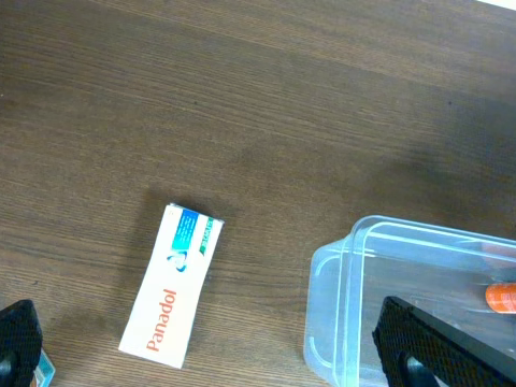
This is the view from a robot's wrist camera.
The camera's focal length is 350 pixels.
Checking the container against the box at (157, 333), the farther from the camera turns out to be the container.
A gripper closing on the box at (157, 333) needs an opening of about 4.6 cm.
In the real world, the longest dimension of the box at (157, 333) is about 12.1 cm.
